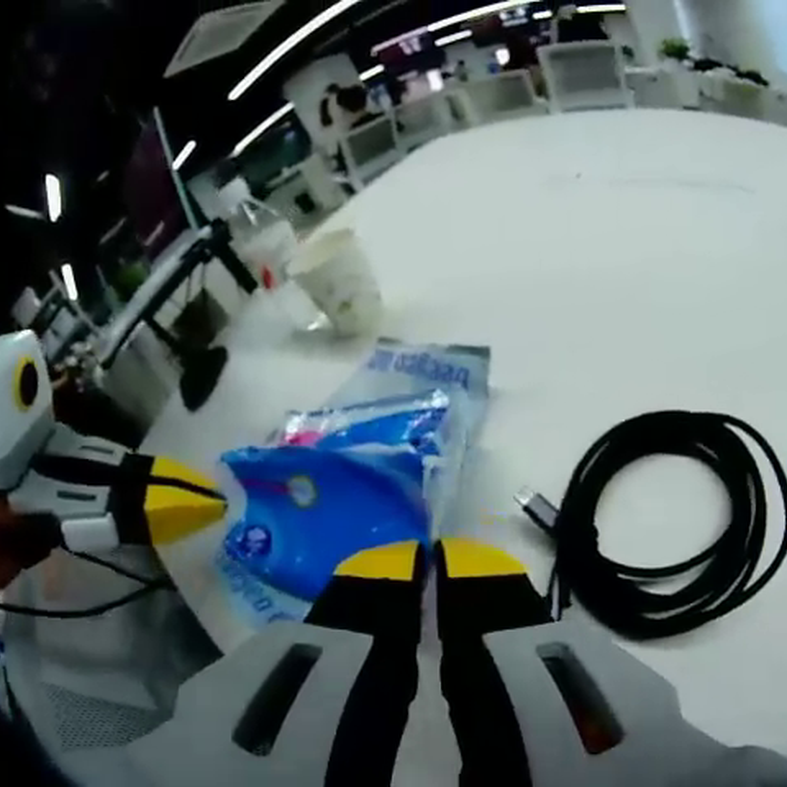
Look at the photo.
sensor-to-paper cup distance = 0.255 m
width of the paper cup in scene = 0.055 m
